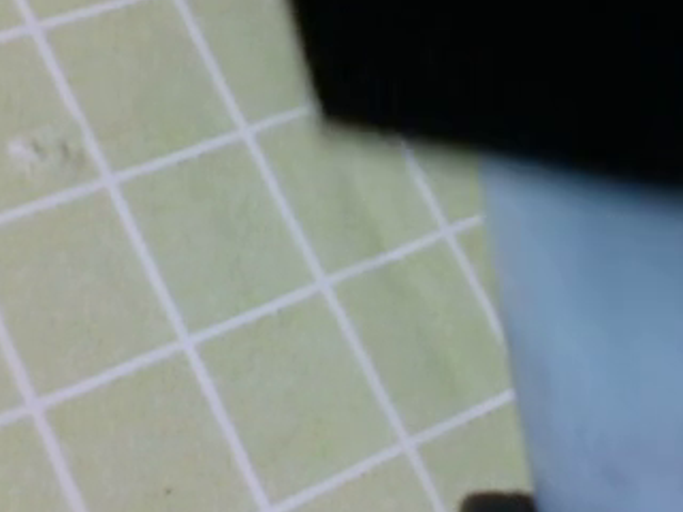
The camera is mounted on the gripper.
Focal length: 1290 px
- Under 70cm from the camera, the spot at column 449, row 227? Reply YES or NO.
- YES
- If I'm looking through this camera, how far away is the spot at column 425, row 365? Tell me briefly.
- About 35.3cm from the camera.
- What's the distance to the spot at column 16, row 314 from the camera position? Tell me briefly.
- Somewhere near 33.0cm.
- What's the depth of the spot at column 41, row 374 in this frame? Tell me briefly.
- Approximately 32.6cm.
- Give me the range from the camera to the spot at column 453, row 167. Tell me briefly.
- It's 37.8cm away.
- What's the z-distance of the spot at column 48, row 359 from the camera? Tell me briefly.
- Around 32.8cm.
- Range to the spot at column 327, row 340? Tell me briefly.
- The depth is 34.7cm.
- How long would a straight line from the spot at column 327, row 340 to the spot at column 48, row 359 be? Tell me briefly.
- It's about 7.3cm.
